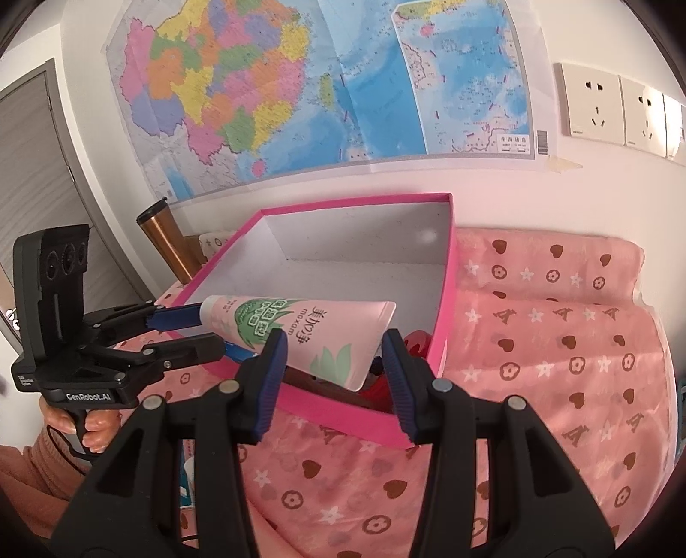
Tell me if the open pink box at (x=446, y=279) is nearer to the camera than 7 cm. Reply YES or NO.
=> NO
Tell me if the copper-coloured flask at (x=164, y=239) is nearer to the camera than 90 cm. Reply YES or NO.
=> YES
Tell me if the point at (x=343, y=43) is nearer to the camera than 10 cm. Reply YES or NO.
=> NO
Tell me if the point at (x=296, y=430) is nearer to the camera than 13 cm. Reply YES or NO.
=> NO
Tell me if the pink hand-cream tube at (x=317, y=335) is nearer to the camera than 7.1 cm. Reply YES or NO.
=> NO
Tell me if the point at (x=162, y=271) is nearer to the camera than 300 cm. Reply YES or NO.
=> YES
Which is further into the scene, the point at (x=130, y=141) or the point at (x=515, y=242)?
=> point at (x=130, y=141)
